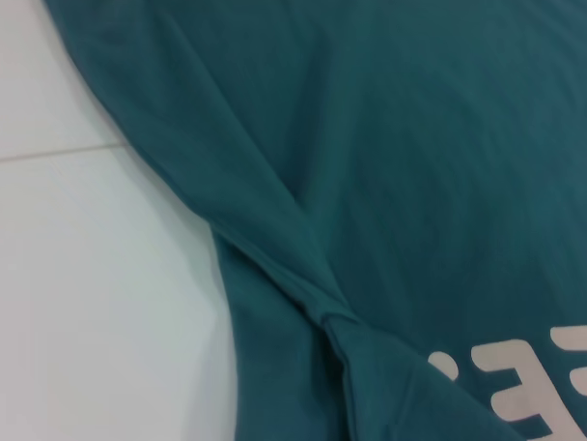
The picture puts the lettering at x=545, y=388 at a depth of 24 centimeters.
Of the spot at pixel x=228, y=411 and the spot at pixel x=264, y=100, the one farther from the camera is the spot at pixel x=264, y=100.
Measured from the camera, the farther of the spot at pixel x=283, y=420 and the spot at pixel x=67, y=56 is the spot at pixel x=67, y=56.
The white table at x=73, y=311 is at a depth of 24 centimeters.
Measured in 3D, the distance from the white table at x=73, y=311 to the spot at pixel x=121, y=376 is 3 centimeters.
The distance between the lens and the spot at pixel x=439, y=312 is 26 centimeters.
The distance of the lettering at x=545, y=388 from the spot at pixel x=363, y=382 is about 8 centimeters.
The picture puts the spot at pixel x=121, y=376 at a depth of 22 centimeters.
